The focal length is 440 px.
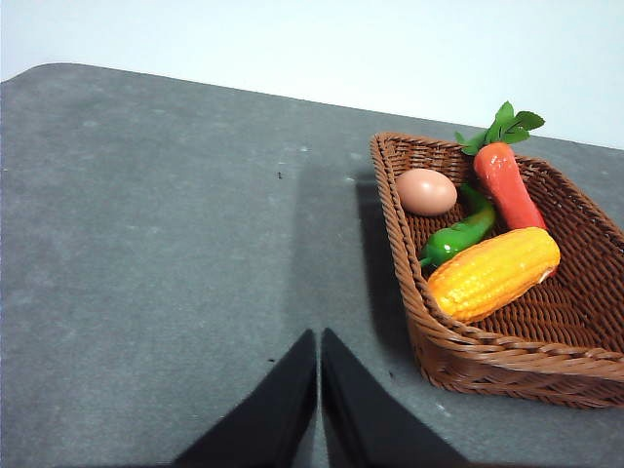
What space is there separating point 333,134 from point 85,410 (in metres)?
0.475

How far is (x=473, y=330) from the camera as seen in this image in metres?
0.219

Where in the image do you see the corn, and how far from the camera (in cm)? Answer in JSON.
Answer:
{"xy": [494, 274], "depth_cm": 29.2}

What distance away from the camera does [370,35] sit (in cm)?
67.4

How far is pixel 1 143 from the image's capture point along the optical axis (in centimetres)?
43.2

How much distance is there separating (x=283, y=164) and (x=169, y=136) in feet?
0.449

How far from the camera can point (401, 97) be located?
0.733 m

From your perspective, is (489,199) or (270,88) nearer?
(489,199)

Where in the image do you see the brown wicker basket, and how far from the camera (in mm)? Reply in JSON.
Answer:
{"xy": [409, 282], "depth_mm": 247}

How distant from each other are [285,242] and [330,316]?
92mm

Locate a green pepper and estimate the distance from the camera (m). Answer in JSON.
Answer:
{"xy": [458, 235], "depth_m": 0.349}

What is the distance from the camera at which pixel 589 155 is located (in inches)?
29.25

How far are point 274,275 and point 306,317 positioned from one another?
0.159 ft

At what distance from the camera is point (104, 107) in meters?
0.552

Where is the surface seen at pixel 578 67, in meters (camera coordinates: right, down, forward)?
(0.418, -0.269, 0.717)

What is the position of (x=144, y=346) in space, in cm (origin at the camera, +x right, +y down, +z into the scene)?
(-10.3, 6.6, 26.2)

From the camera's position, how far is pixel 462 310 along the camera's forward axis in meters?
0.276

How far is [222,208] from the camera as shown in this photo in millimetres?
405

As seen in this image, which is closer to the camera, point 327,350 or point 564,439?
point 327,350

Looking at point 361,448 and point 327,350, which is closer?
point 361,448
